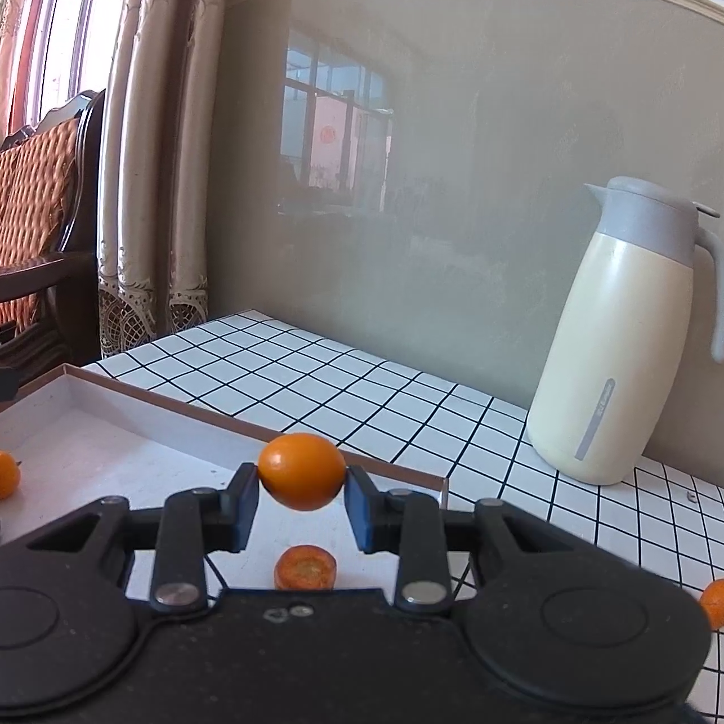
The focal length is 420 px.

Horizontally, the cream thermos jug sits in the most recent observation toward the right.
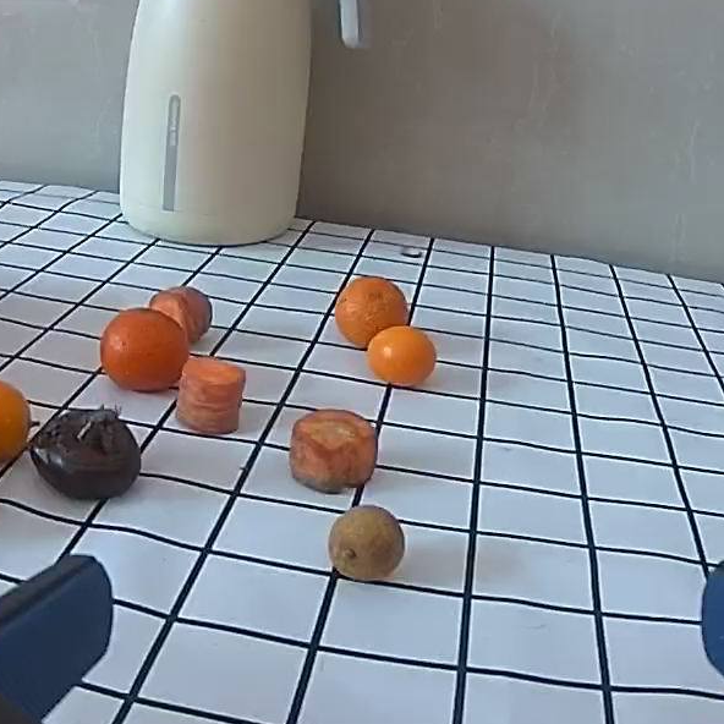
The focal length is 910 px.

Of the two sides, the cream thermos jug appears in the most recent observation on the left.
